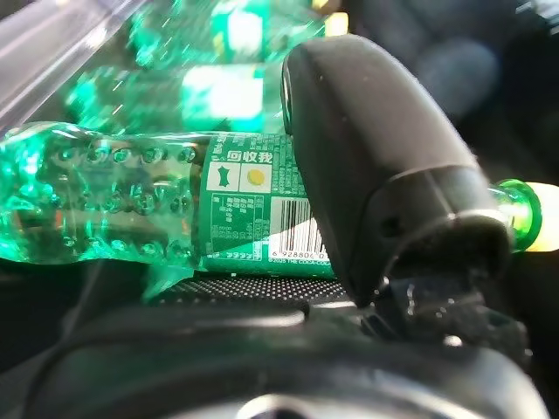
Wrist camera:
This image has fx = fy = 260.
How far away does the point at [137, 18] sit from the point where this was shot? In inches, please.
About 10.8in.
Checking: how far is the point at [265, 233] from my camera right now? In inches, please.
Estimated at 3.5in.
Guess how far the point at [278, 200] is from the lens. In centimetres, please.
Estimated at 8.8cm.
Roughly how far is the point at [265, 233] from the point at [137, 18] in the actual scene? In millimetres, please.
Roughly 314mm in a straight line.
